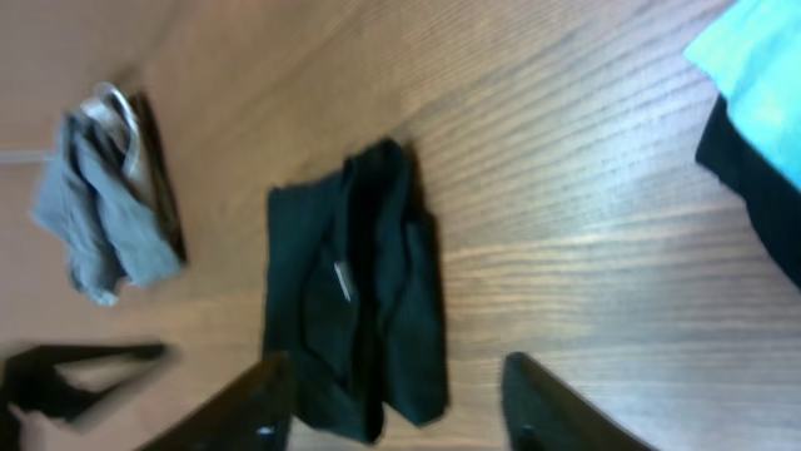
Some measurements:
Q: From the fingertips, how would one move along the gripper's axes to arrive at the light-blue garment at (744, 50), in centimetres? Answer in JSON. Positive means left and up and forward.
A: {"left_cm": -16.6, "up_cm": 6.6, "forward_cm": 14.0}
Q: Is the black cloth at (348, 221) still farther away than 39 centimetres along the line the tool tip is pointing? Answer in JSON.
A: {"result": false}
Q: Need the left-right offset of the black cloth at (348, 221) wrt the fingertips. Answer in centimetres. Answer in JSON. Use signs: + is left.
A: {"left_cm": 3.9}
